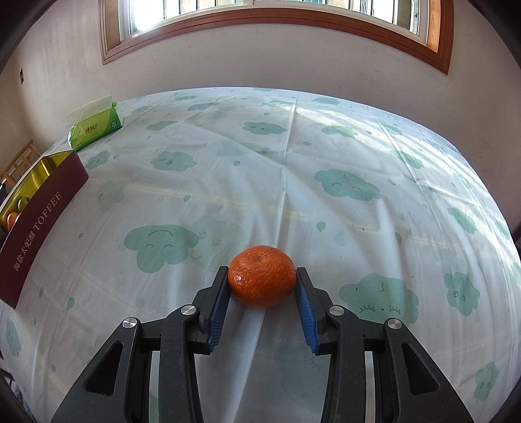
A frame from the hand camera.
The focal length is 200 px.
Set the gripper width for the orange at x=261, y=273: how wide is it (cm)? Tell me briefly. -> Somewhere near 3.7 centimeters.
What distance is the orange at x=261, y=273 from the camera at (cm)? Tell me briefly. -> Depth: 10.0 centimeters.
